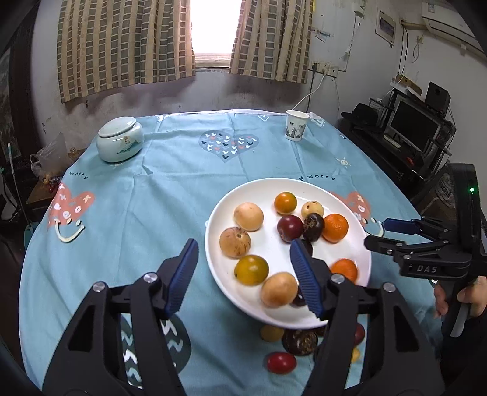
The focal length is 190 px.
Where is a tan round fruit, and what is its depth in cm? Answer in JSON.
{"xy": [278, 288], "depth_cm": 18.2}
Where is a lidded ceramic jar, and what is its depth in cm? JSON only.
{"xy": [120, 140], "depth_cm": 35.9}
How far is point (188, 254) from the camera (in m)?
0.100
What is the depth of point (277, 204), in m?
0.304
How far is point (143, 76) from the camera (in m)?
0.693
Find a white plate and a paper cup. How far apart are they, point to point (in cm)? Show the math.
White plate: at (211, 241), depth ≈ 24.0 cm
Paper cup: at (296, 125), depth ≈ 51.3 cm
Difference across the image ≈ 33.0 cm
Depth difference = 51.3 - 24.0 = 27.3 cm
Distance = sqrt(difference across the image^2 + depth difference^2) = sqrt(33.0^2 + 27.3^2) = 42.8 cm
